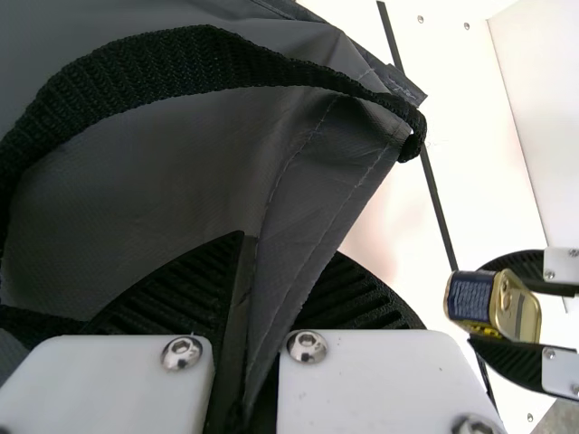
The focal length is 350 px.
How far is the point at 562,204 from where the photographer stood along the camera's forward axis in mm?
636

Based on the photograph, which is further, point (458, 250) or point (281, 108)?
point (458, 250)

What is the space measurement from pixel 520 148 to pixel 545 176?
0.220 ft

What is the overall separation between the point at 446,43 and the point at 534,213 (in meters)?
0.353

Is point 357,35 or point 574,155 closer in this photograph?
point 357,35

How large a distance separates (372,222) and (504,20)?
1.702 ft

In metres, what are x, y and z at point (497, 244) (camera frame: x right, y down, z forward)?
(0.341, 0.054, 0.575)

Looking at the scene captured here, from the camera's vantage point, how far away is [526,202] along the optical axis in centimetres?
64.5

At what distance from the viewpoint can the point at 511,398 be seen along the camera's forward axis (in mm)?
533

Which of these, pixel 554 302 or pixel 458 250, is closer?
pixel 458 250

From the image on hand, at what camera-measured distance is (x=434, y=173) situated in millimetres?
516

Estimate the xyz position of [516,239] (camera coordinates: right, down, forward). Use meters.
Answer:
(0.395, 0.048, 0.610)

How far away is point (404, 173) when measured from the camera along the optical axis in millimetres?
481

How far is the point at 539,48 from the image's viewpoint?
24.03 inches

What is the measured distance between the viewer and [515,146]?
656 mm

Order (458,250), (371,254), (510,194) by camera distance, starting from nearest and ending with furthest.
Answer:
(371,254) < (458,250) < (510,194)

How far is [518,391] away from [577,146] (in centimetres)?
41.7

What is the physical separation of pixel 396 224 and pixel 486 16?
492mm

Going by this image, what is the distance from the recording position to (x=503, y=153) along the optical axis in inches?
24.73

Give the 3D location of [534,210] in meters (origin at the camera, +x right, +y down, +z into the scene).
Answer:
(0.460, -0.002, 0.657)

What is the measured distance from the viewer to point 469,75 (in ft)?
1.988

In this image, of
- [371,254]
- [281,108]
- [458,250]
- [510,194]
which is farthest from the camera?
[510,194]

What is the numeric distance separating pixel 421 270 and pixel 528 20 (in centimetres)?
50.6
